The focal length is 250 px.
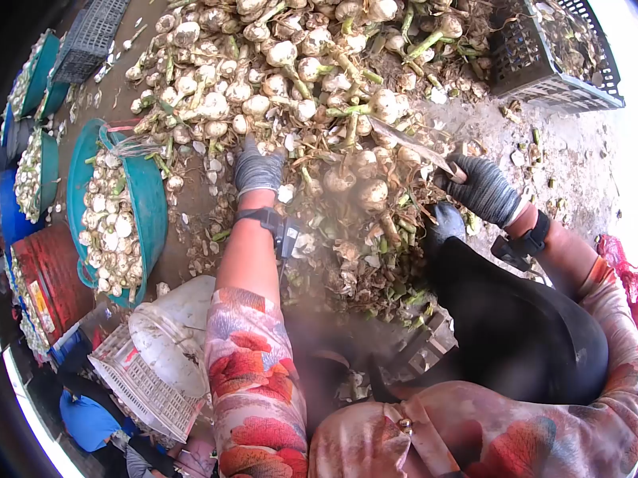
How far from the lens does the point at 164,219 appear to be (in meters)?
0.580

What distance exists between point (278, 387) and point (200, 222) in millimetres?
510

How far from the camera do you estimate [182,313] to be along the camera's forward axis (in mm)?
464

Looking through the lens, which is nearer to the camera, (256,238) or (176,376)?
(256,238)

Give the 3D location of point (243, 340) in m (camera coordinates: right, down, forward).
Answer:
(-0.089, 0.115, 0.255)

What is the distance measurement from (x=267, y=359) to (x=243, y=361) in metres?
0.029

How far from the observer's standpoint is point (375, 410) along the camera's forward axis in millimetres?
208

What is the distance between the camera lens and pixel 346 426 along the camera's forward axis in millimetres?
190

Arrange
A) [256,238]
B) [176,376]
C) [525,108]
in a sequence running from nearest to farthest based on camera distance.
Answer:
1. [256,238]
2. [525,108]
3. [176,376]

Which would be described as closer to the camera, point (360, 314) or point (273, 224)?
point (273, 224)

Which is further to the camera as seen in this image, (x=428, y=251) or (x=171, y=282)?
(x=171, y=282)

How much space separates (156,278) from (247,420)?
29.79 inches

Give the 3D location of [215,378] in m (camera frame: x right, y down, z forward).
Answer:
(-0.116, 0.149, 0.217)

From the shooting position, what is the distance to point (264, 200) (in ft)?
1.170

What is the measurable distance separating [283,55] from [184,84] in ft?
0.712

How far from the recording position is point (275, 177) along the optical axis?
0.382 meters

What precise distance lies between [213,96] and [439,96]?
46.1 centimetres

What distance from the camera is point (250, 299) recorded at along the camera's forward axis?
0.275 m

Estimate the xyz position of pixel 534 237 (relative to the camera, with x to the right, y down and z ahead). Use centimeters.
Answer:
(27.9, -0.4, 22.9)

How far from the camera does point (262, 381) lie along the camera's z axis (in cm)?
21.5

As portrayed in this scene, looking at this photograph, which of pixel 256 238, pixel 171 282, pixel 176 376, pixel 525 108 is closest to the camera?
pixel 256 238

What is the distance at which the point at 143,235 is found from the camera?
45.0 centimetres

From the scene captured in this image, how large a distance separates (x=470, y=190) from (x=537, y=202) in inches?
14.61
